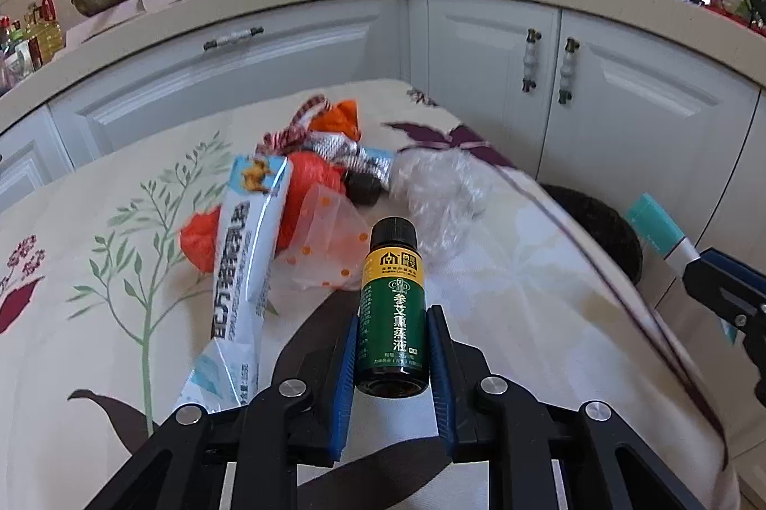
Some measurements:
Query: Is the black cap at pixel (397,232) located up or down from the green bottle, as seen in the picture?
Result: up
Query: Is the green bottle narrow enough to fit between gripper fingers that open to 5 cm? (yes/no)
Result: yes
